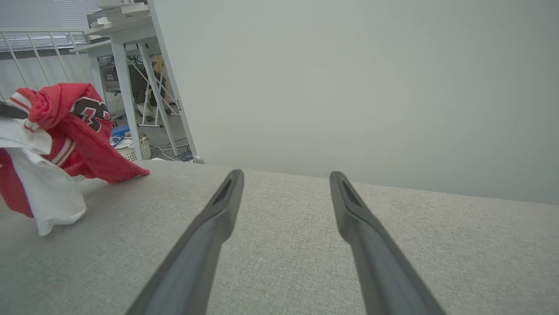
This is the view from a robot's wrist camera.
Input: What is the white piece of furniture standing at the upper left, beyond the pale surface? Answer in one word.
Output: Table
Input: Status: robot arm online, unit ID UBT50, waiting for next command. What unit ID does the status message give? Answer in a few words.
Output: UBT50
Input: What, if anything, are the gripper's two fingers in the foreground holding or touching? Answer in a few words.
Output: Not holding anything.
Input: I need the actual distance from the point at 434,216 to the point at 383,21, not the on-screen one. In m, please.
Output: 0.377 meters
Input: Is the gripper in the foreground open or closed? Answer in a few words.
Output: It is open.
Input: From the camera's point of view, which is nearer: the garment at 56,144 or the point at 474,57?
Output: The garment at 56,144
